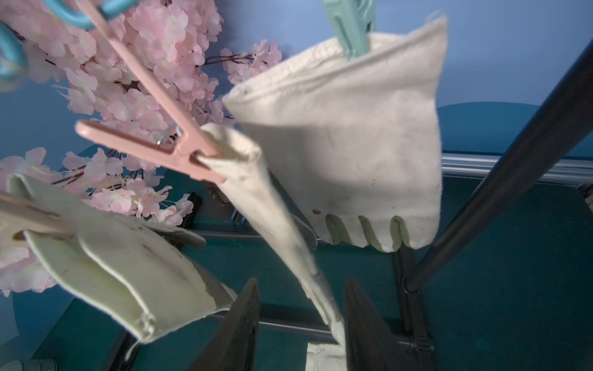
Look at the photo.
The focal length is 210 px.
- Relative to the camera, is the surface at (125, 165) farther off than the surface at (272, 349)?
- No.
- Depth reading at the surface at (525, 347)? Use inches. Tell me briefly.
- It's about 13.1 inches away.
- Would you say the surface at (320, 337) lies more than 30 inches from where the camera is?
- No.
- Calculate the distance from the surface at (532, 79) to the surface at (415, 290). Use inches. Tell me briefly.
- The distance is about 15.4 inches.
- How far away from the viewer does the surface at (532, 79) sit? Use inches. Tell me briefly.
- It's 13.8 inches away.
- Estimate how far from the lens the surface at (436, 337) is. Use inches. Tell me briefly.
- It's about 14.2 inches away.
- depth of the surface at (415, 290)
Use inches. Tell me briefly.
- 14.6 inches, roughly.
